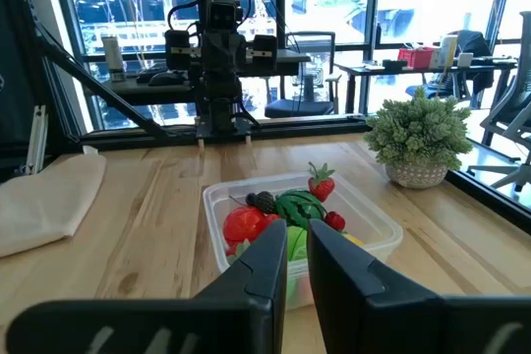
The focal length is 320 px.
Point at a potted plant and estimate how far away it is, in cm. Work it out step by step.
Location: (416, 137)
Edge pixels: (400, 102), (447, 170)
Span in pixels = √((447 - 400)² + (170 - 102)²) = 83 px
Actual span ≈ 13.0 cm
Distance from the camera = focal length · actual span / span in pixels = 320 · 13.0 / 83 = 50.1 cm
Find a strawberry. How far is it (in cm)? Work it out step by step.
Location: (320, 182)
Edge pixels: (309, 181), (333, 182)
Span in pixels = √((333 - 309)² + (182 - 181)²) = 24 px
Actual span ≈ 3.1 cm
Distance from the camera = focal length · actual span / span in pixels = 320 · 3.1 / 24 = 41.3 cm
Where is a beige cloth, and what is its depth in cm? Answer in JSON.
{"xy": [40, 203], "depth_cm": 50.9}
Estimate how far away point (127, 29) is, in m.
2.58
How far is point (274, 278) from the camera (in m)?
0.07
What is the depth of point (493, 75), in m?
3.02
